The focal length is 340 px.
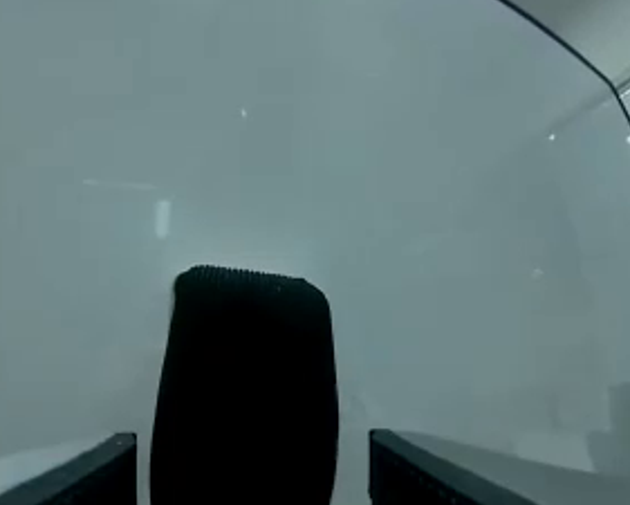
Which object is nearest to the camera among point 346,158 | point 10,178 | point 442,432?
point 10,178

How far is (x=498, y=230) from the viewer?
0.207 meters

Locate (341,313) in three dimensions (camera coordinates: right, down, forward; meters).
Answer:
(0.012, 0.025, 0.142)

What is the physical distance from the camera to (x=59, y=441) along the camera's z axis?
3.29 inches

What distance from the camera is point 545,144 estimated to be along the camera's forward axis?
11.09 inches

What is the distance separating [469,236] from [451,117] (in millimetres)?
90

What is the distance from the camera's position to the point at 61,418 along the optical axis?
8.6 centimetres

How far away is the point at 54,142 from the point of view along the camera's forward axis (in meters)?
0.114

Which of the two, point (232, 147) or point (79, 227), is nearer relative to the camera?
point (79, 227)

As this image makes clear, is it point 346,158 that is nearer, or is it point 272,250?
point 272,250

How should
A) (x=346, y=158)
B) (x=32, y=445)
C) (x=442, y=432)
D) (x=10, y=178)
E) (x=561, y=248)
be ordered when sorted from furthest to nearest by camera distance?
(x=561, y=248)
(x=346, y=158)
(x=442, y=432)
(x=10, y=178)
(x=32, y=445)

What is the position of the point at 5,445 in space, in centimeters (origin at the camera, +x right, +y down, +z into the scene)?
(-10.2, 6.5, 7.4)

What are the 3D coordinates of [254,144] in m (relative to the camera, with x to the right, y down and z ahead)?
(-0.027, -0.050, 0.152)

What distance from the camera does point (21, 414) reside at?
0.080 meters

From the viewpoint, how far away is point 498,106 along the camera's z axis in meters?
0.264

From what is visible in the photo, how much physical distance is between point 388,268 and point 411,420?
0.070 m

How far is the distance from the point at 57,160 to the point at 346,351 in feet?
0.472

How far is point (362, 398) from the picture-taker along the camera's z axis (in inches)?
5.26

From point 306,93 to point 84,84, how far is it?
11.3 centimetres

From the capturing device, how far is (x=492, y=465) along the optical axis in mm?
151

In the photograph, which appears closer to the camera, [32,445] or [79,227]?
[32,445]

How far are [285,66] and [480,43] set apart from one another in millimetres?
242

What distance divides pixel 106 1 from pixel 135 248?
0.512ft
